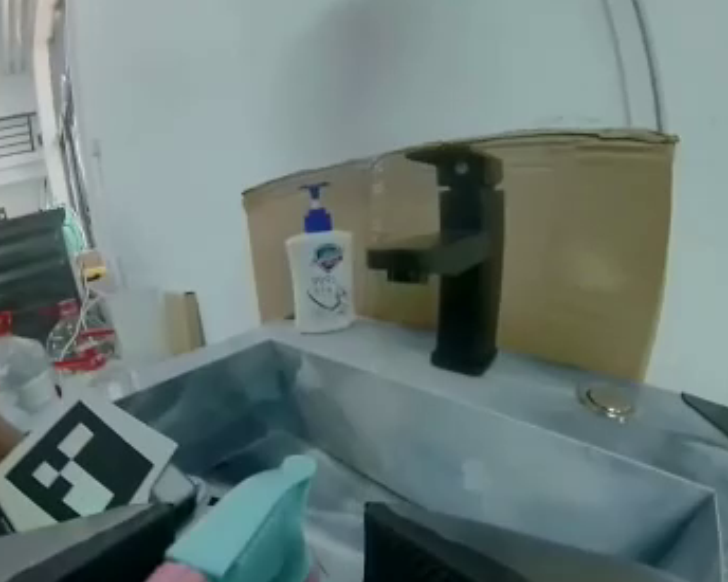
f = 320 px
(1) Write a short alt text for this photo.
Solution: Robot gripper view of a grey sink
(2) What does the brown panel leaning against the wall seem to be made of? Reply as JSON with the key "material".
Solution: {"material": "cardboard"}
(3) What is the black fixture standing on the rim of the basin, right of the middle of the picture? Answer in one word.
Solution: Faucet
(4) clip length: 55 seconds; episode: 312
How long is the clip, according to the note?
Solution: 55 seconds
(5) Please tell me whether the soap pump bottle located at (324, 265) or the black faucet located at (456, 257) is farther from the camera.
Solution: the soap pump bottle
